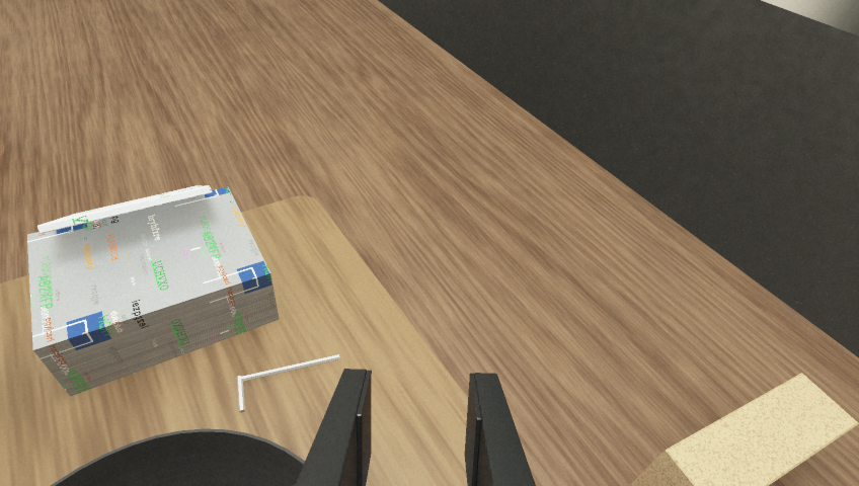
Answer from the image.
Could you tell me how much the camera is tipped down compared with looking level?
43°
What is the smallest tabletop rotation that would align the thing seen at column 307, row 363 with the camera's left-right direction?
19°
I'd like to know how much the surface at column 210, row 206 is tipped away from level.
0°
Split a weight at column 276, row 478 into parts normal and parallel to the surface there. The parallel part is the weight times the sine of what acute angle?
74°
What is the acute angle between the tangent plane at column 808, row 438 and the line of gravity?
90°
